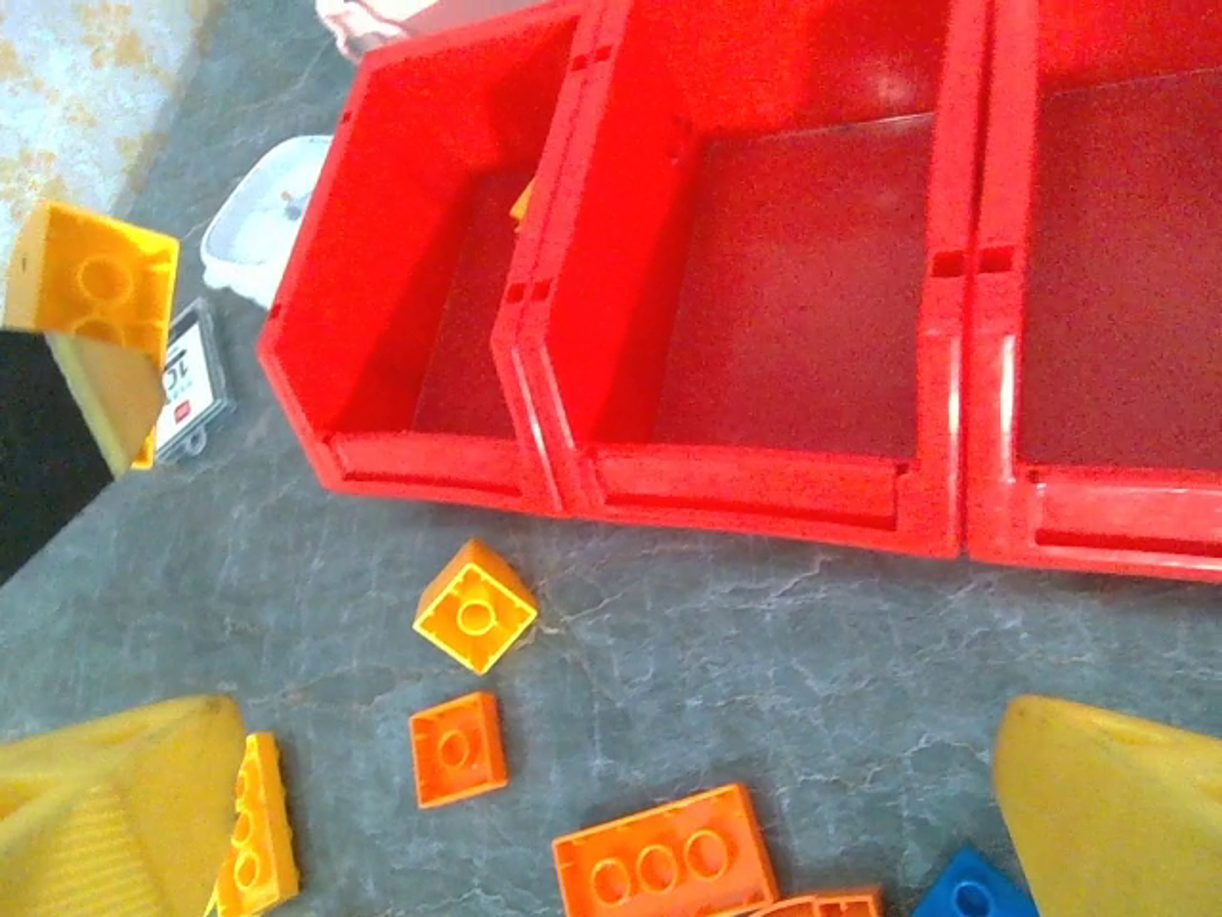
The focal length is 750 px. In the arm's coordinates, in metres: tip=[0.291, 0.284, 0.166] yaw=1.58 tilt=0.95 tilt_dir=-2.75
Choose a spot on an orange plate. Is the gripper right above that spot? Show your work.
Orange plate: pixel (669, 870)
Spot straight below the gripper: (859, 751)
Gap right in the image: about -0.057 m
Gap up in the image: about -0.031 m
Image right, in the arm's axes = (cos(yaw), sin(yaw)) = (cos(1.58), sin(1.58)) = (-0.009, 1.000)
Image up, in the arm's axes = (-sin(yaw), cos(yaw)) = (-1.000, -0.009)
Move = gap right * image right + gap up * image up = -0.057 * (-0.009, 1.000) + (-0.031) * (-1.000, -0.009) = (0.032, -0.057) m
Goal = tip + move = (0.291, 0.284) + (0.032, -0.057) = (0.323, 0.227) m
Length of the move = sqrt(0.032^2 + (-0.057)^2) = 0.065 m
Lined up (within 0.02 m)? 0.065 >= 0.02, so no
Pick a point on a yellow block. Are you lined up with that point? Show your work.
Yellow block: pixel (474, 604)
Spot straight below the gripper: (859, 751)
Gap right in the image: about -0.131 m
Gap up in the image: about 0.052 m
Image right, in the arm's axes = (cos(yaw), sin(yaw)) = (cos(1.58), sin(1.58)) = (-0.009, 1.000)
Image up, in the arm's axes = (-sin(yaw), cos(yaw)) = (-1.000, -0.009)
Move = gap right * image right + gap up * image up = -0.131 * (-0.009, 1.000) + 0.052 * (-1.000, -0.009) = (-0.051, -0.131) m
Goal = tip + move = (0.291, 0.284) + (-0.051, -0.131) = (0.240, 0.153) m
Length of the move = sqrt((-0.051)^2 + (-0.131)^2) = 0.141 m
Lined up (within 0.02 m)? 0.141 >= 0.02, so no
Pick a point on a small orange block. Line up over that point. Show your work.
Small orange block: pixel (461, 747)
Spot straight below the gripper: (859, 751)
Gap right in the image: about -0.136 m
Gap up in the image: about 0.003 m
Image right, in the arm's axes = (cos(yaw), sin(yaw)) = (cos(1.58), sin(1.58)) = (-0.009, 1.000)
Image up, in the arm's axes = (-sin(yaw), cos(yaw)) = (-1.000, -0.009)
Move = gap right * image right + gap up * image up = -0.136 * (-0.009, 1.000) + 0.003 * (-1.000, -0.009) = (-0.002, -0.136) m
Goal = tip + move = (0.291, 0.284) + (-0.002, -0.136) = (0.289, 0.148) m
Length of the move = sqrt((-0.002)^2 + (-0.136)^2) = 0.136 m
Lined up already (within 0.02 m)? 0.136 >= 0.02, so no
